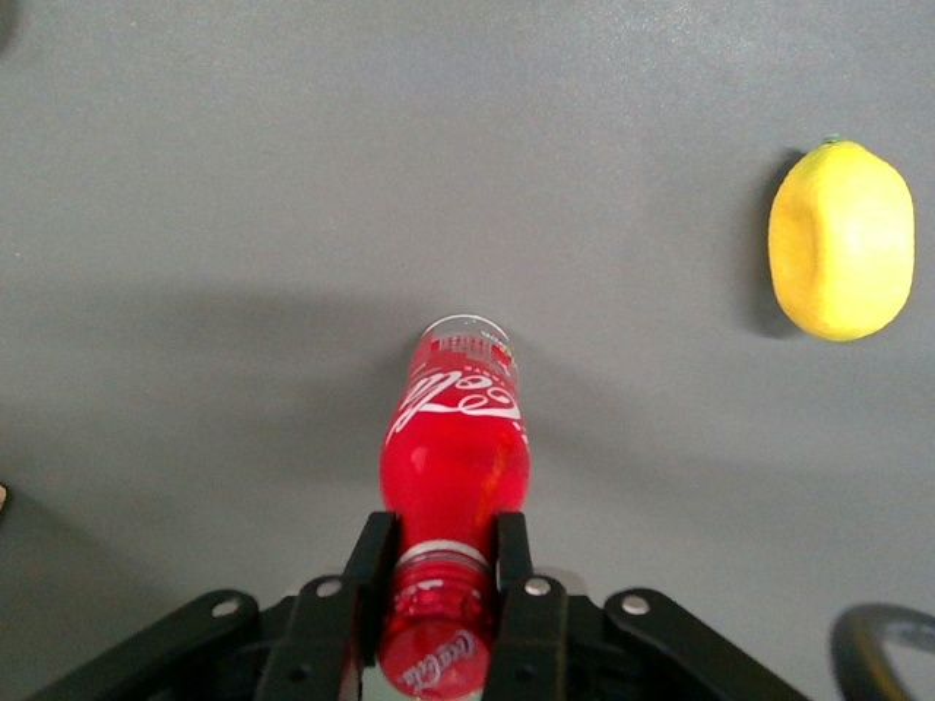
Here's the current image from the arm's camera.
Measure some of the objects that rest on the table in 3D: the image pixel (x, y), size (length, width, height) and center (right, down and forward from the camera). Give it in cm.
- yellow lemon: [842, 235]; [8.1, 4.0, 4.9]; [15.9, -4.9, 24.4] cm

